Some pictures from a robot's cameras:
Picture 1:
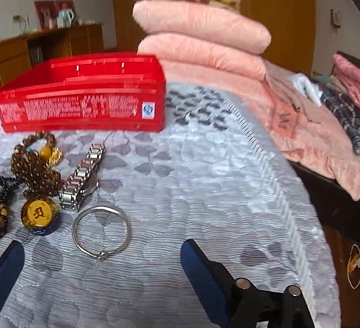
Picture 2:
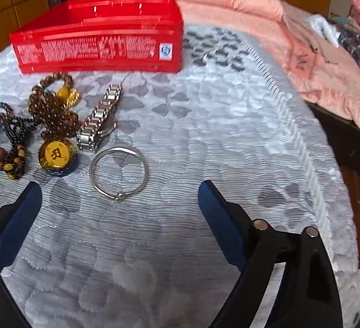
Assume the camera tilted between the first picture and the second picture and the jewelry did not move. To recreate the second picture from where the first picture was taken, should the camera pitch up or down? Down
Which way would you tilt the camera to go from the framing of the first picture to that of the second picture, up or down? Down
